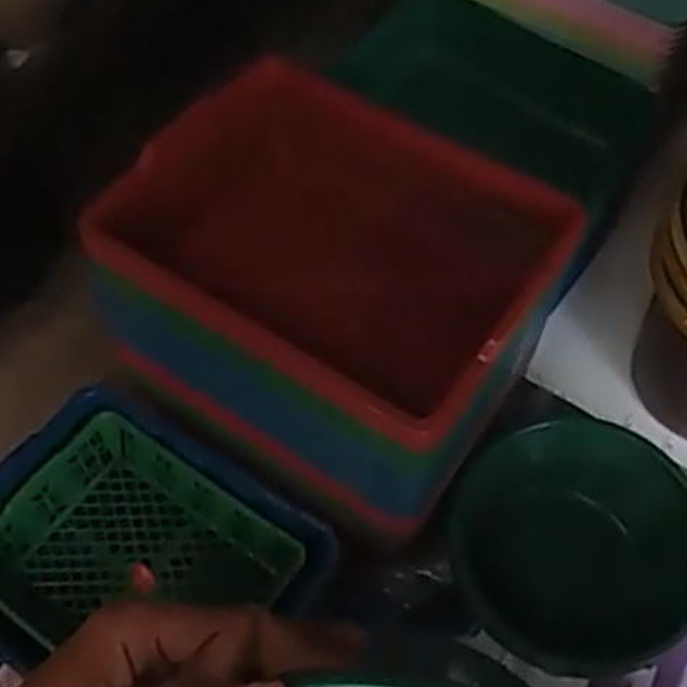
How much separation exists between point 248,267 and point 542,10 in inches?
18.98

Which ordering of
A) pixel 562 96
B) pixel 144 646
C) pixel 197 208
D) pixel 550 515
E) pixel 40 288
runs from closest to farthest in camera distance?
pixel 144 646 < pixel 197 208 < pixel 550 515 < pixel 562 96 < pixel 40 288

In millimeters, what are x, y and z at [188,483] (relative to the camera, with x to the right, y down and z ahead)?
(-166, 150, 1004)

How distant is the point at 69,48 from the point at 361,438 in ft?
3.089

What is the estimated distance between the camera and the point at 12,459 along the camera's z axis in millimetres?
947

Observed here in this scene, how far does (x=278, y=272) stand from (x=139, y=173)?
17.5 cm

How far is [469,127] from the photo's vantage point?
3.963 feet

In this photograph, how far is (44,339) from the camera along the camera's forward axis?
1.631m

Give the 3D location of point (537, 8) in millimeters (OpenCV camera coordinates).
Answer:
(227, -393, 1101)

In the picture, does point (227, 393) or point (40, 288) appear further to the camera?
point (40, 288)

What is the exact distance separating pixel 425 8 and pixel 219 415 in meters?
0.563

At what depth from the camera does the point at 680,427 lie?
106.2cm

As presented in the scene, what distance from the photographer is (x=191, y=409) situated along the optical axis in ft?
3.130

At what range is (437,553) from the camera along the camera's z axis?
1.004 m

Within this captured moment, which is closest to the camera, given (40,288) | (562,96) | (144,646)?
(144,646)

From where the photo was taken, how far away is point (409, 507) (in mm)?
861

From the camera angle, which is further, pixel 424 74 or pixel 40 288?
pixel 40 288

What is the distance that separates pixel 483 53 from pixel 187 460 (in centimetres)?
60.8

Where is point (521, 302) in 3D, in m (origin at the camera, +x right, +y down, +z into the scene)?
(0.152, -0.035, 0.802)

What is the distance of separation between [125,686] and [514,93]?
99.1 cm

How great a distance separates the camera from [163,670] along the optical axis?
13.42 inches

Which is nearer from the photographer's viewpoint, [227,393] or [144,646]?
[144,646]

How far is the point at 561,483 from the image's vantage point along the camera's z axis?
103.5cm
